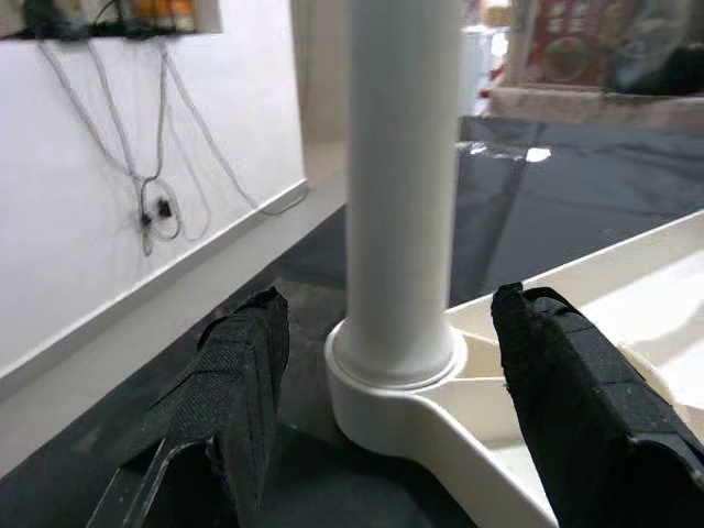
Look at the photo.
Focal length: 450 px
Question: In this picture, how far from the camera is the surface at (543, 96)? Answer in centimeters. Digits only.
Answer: 102.6

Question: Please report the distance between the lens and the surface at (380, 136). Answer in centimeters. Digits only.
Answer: 12.0

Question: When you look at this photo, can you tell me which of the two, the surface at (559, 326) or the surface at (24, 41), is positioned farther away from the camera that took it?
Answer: surface at (24, 41)

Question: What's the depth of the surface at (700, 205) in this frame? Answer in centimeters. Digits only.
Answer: 38.0

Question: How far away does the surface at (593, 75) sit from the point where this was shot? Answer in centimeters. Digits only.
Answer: 100.5

